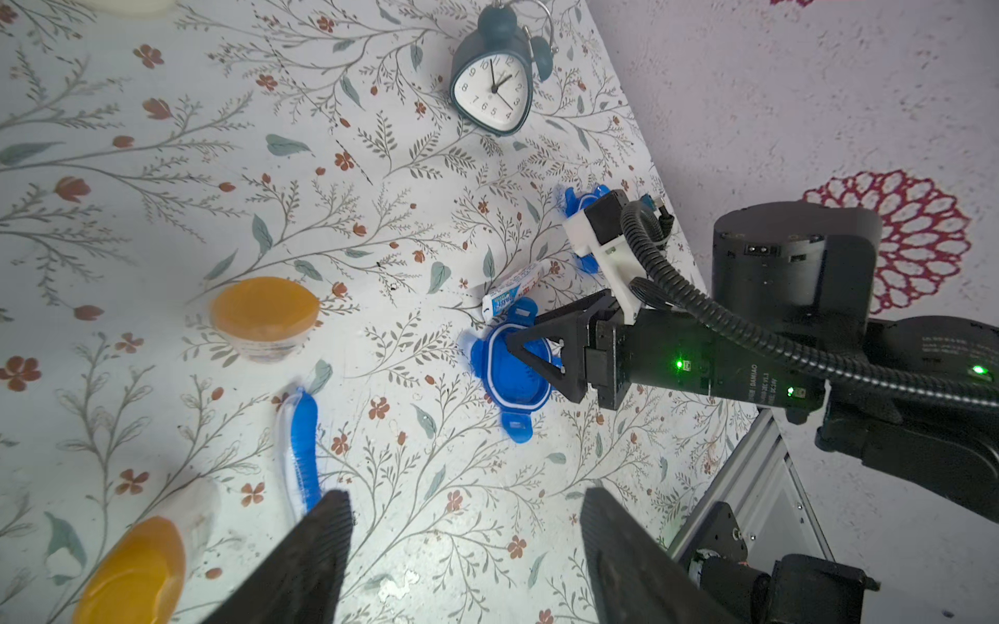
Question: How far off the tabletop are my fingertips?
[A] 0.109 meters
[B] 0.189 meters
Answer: [B]

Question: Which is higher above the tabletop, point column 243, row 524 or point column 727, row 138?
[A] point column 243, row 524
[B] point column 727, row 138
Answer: [B]

